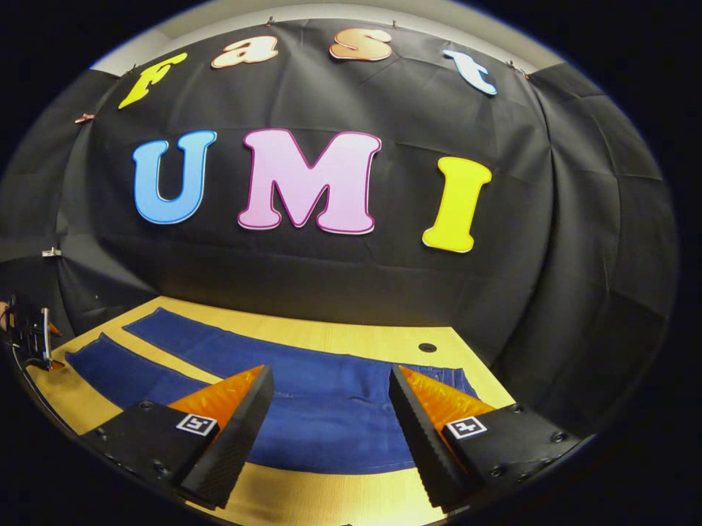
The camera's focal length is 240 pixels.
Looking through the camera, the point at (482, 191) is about 58.1 centimeters away.
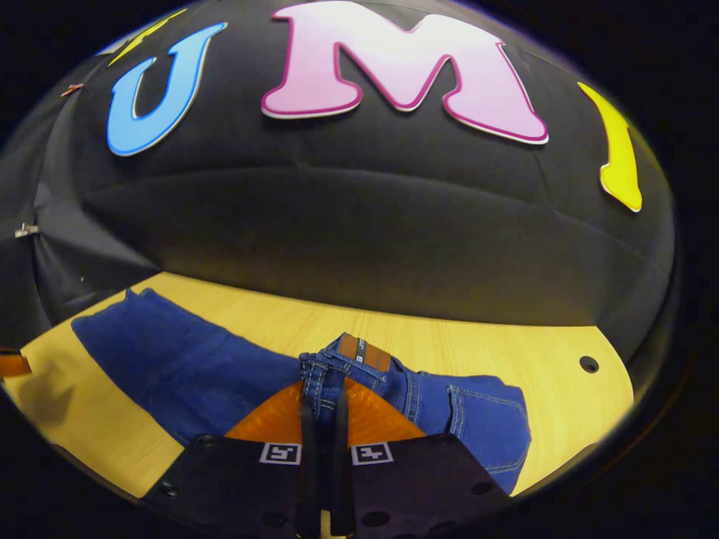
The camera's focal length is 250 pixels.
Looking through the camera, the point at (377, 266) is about 35.1 centimeters away.
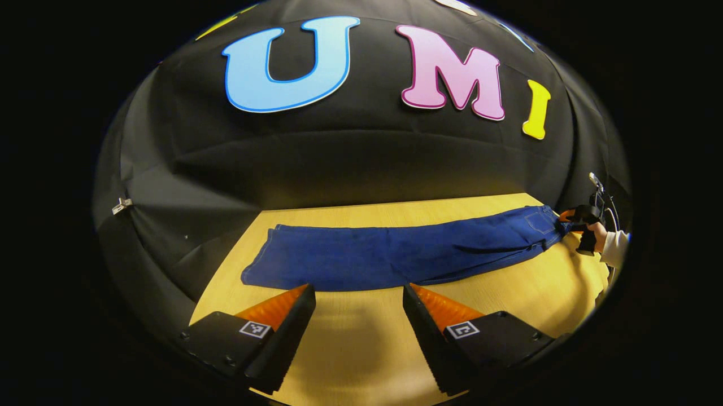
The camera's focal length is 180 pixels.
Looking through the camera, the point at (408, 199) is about 55.2 centimeters away.
